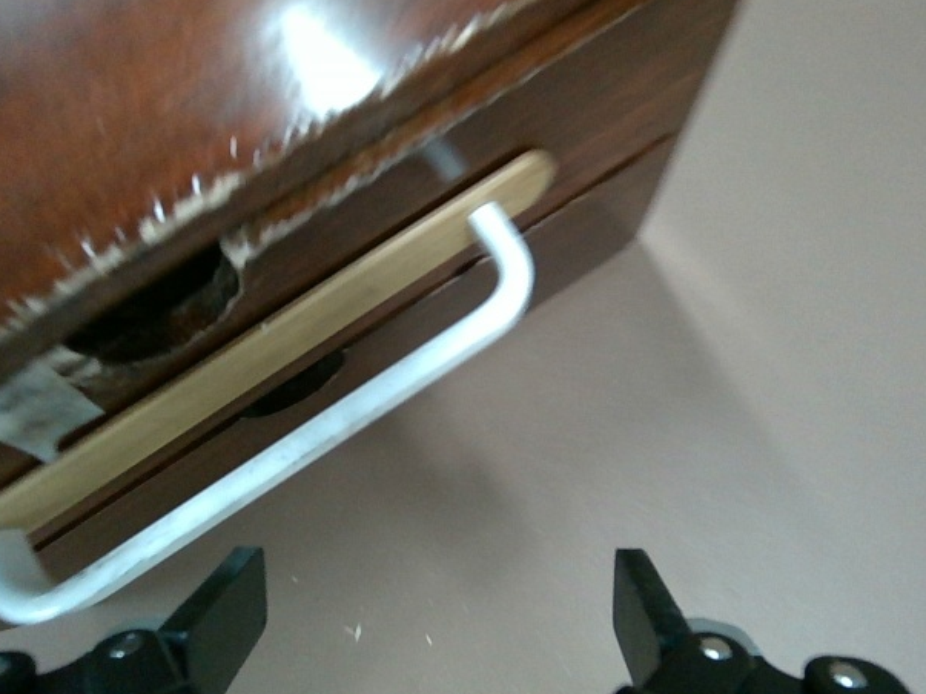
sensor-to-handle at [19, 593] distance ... 15 centimetres
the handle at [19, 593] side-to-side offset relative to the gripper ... Left: 11 centimetres
